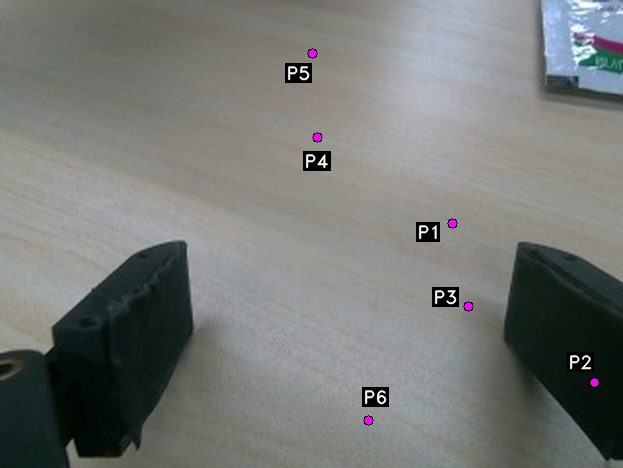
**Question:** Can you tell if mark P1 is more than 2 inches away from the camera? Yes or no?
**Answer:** Yes

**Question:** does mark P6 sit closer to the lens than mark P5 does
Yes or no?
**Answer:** Yes

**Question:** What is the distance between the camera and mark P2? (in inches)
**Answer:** 2.6 inches

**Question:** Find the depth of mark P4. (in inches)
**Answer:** 5.5 inches

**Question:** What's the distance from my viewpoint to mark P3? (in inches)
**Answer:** 4.3 inches

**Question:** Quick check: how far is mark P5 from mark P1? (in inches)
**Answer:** 3.5 inches

